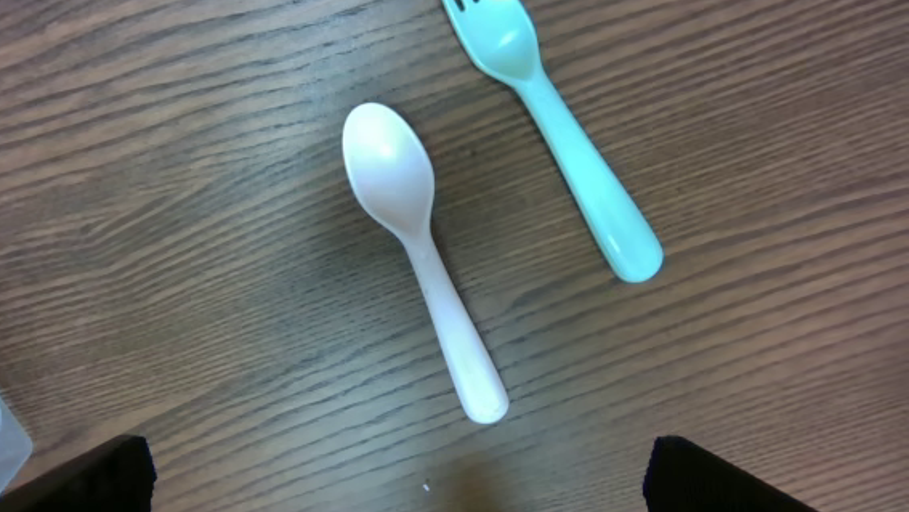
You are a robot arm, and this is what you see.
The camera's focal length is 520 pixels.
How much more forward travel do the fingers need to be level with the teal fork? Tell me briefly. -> Around 14.0cm forward.
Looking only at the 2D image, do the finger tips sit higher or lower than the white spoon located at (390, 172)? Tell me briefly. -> The finger tips are lower in the 2D image.
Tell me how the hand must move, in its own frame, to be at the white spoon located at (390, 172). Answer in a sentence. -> Shift 0.1cm left, 2.3cm up and 12.9cm forward.
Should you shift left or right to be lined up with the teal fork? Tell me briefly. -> The teal fork? right.
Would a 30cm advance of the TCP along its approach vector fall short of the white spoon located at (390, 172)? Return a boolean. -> False
